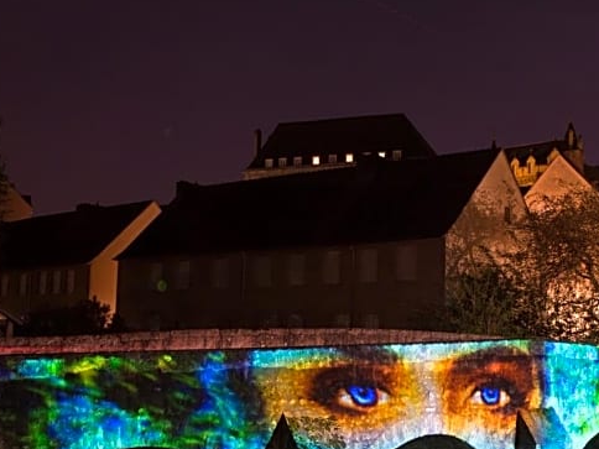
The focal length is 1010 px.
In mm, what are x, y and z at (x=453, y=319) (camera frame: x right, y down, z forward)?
(5055, 3127, 32848)

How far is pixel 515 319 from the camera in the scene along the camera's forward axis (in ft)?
109

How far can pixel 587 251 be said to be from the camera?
115 feet

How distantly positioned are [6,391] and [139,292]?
1113 inches

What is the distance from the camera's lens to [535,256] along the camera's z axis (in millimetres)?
36077

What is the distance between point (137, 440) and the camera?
17.2 m

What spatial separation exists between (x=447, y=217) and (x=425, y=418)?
15103mm

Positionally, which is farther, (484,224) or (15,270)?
(15,270)

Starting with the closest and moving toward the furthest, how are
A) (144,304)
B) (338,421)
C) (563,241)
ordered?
(338,421)
(563,241)
(144,304)

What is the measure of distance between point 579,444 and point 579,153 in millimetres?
48974

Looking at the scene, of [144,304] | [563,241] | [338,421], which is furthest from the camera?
[144,304]

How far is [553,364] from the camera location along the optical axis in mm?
22798

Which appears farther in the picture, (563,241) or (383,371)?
(563,241)

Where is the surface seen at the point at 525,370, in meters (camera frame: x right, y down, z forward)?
(5.06, 3.27, 22.28)

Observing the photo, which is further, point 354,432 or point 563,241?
point 563,241

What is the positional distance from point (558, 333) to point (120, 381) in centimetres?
2009

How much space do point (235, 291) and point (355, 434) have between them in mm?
20640

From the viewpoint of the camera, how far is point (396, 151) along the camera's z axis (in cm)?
7928

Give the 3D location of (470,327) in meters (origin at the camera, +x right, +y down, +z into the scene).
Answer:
(5.47, 3.28, 31.90)

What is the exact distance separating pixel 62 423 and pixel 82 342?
904 centimetres

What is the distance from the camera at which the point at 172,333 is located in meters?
25.9

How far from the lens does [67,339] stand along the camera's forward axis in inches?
980

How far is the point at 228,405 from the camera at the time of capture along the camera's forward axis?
18.3 meters
